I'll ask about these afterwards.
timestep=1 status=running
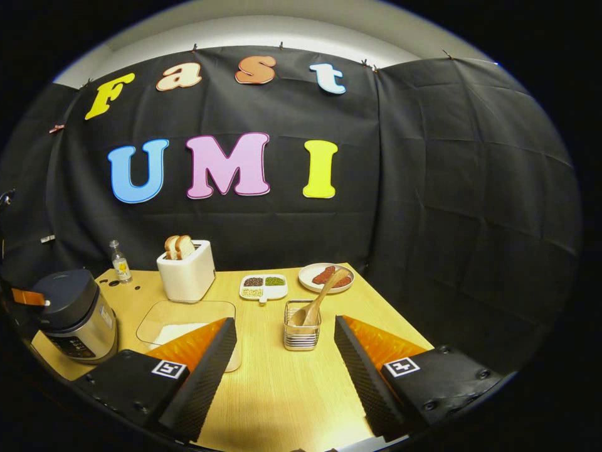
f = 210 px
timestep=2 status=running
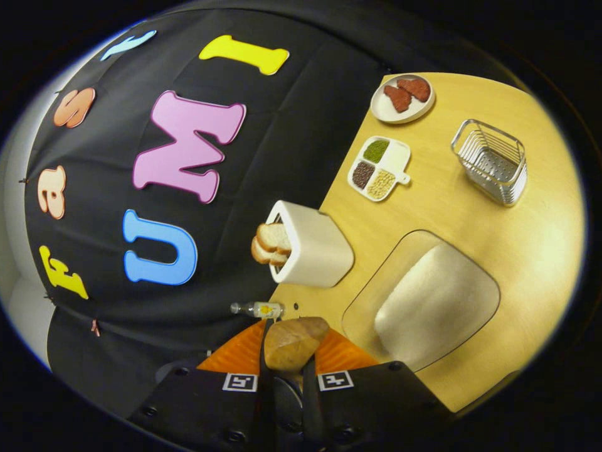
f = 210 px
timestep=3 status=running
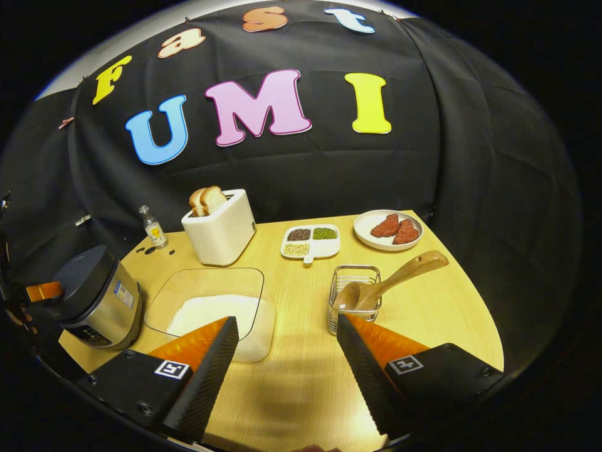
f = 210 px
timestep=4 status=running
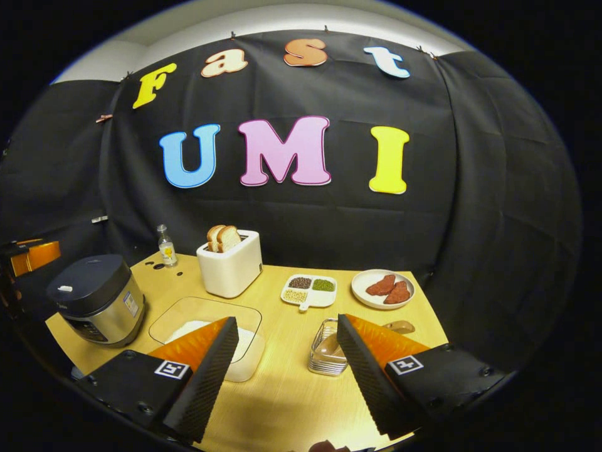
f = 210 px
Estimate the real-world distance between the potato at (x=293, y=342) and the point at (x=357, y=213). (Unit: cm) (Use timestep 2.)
43.0 cm

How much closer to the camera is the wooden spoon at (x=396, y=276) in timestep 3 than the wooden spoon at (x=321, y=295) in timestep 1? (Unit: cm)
19.0 cm

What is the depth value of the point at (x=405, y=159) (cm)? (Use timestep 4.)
73.2 cm

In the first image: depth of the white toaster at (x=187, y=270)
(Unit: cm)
49.4 cm

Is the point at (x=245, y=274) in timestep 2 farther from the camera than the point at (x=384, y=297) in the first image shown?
no

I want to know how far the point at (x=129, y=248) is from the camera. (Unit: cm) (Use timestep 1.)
66.8 cm

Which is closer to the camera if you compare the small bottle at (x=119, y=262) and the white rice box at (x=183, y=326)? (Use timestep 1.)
the white rice box

